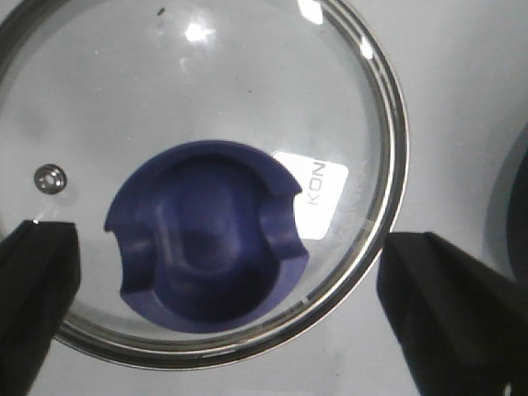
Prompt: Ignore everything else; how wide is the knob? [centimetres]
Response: 5.1

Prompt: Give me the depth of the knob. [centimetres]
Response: 13.4

